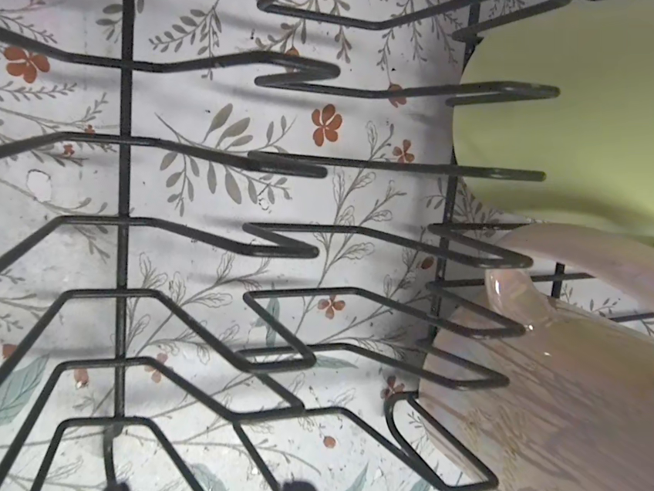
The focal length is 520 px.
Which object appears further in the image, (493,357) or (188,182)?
(493,357)

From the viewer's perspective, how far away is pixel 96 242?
191 millimetres

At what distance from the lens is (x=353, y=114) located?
24.2 centimetres

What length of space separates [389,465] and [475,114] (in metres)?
0.179

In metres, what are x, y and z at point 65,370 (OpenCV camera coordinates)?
(-0.105, 0.047, 0.194)

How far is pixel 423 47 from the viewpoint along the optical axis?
255 millimetres

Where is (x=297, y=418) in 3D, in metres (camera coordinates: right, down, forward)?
(-0.017, 0.079, 0.262)

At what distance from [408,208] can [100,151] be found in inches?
5.96

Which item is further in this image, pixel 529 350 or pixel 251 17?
pixel 529 350

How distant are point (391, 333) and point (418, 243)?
4.6cm

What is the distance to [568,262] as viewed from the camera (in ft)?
0.670

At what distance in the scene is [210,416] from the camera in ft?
0.772

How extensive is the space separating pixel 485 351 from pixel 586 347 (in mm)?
35

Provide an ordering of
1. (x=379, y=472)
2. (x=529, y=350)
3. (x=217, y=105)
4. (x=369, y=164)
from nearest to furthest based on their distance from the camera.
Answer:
(x=217, y=105)
(x=529, y=350)
(x=369, y=164)
(x=379, y=472)

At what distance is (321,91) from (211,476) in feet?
0.568

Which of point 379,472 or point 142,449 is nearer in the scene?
point 142,449

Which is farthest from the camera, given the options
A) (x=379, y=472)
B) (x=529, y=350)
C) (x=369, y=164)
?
(x=379, y=472)

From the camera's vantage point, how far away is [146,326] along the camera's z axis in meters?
0.210

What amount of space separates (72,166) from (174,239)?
5.0 centimetres

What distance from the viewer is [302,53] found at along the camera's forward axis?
22.2 centimetres

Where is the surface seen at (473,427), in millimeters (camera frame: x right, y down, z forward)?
(56, 69, 236)

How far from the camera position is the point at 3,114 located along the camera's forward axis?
0.165 metres

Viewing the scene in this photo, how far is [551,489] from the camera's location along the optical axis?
207 mm
